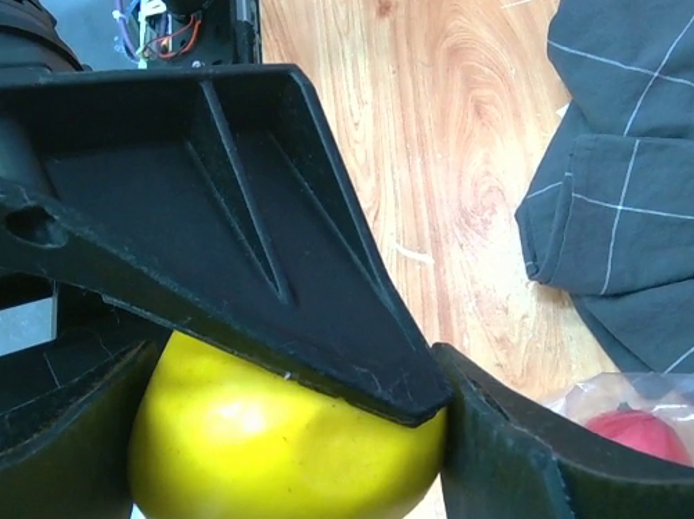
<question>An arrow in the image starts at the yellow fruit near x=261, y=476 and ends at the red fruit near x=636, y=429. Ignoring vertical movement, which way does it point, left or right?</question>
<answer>right</answer>
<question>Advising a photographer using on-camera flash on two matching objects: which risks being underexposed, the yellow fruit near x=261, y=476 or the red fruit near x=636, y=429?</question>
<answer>the red fruit</answer>
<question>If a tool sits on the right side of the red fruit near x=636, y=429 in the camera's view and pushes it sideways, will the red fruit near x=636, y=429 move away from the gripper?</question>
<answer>no</answer>
